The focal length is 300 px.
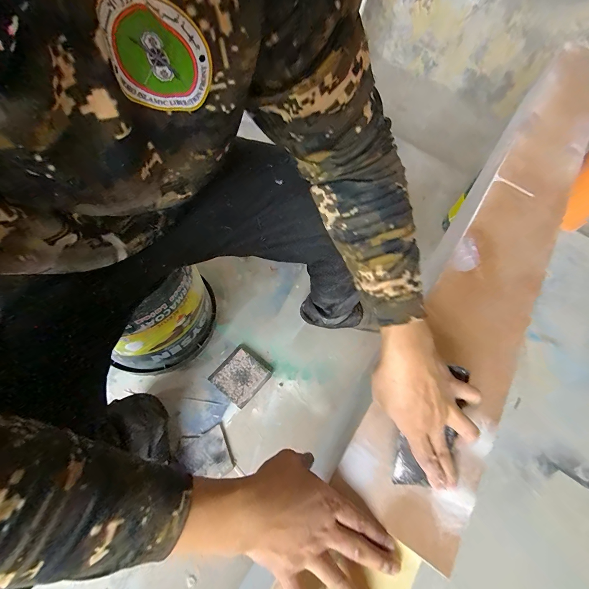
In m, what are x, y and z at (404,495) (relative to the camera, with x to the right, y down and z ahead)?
(0.125, 0.228, 0.337)

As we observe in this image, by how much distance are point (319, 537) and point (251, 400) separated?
1.538 ft

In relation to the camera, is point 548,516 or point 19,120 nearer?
point 19,120

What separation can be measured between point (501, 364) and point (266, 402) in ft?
1.70

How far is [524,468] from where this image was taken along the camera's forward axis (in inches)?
27.72

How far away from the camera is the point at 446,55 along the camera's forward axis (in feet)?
4.87

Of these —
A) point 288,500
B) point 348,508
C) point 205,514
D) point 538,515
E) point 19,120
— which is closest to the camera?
point 19,120

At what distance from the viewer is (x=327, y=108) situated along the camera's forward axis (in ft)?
0.82

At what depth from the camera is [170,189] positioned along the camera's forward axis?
273 mm

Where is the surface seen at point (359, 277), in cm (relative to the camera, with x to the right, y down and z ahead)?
(7.5, -2.0, 34.6)

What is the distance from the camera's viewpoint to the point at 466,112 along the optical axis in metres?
1.60

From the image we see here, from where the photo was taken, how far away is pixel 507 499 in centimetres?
67.8

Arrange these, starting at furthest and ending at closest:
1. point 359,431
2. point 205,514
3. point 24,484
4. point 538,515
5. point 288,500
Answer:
point 538,515, point 359,431, point 288,500, point 205,514, point 24,484

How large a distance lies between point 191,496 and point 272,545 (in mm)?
94

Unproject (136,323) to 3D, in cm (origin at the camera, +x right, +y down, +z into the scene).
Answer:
(-27.9, 5.1, 52.6)

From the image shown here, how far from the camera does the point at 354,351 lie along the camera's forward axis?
0.82 metres

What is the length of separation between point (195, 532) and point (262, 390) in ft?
1.72

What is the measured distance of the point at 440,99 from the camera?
5.303ft

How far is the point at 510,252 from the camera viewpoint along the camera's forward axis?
51.9 centimetres

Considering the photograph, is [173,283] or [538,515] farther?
[538,515]

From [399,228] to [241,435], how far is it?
604mm

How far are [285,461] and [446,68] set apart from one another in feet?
6.40

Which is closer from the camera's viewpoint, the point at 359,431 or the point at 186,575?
the point at 359,431
